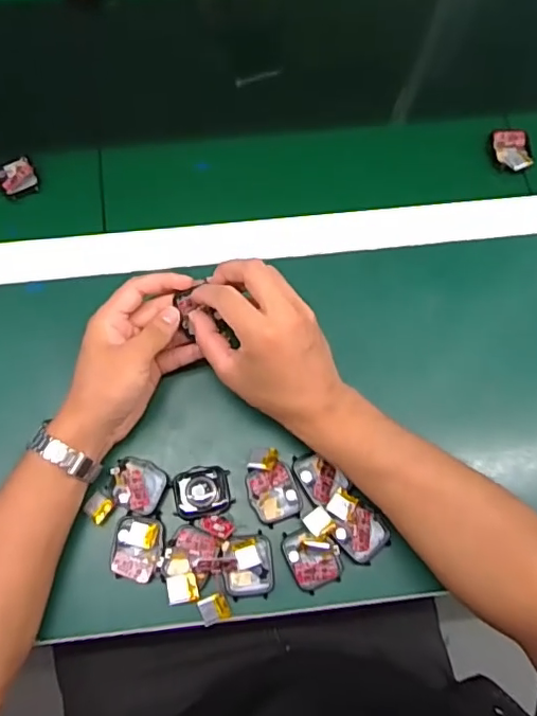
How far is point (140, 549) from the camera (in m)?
0.449
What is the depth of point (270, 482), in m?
0.468
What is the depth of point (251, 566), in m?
0.445
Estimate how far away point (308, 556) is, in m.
0.441
